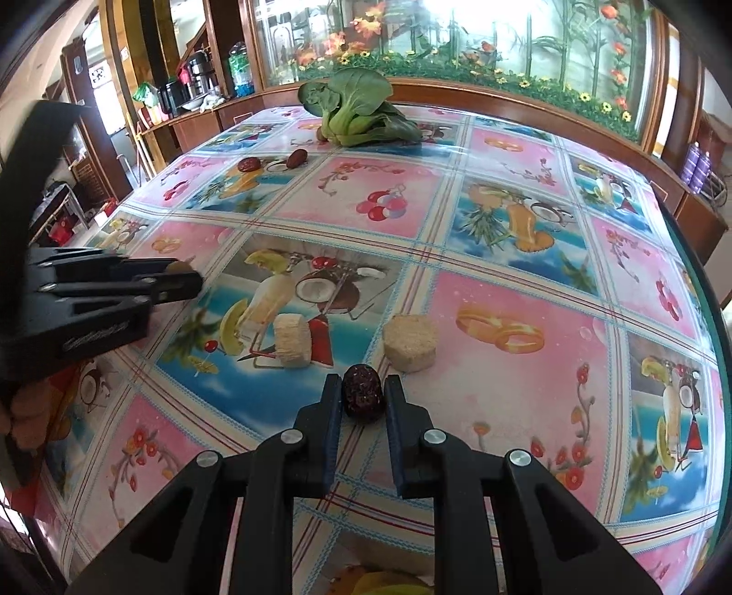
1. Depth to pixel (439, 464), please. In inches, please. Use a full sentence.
The range from the camera to pixel (439, 464) is 2.6 in.
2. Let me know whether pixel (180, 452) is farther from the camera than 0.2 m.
No.
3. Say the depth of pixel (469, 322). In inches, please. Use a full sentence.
The z-distance from the camera to pixel (469, 322) is 5.7 in.
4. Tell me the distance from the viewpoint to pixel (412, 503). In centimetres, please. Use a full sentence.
Pixel (412, 503) appears at a camera distance of 9.6 cm.
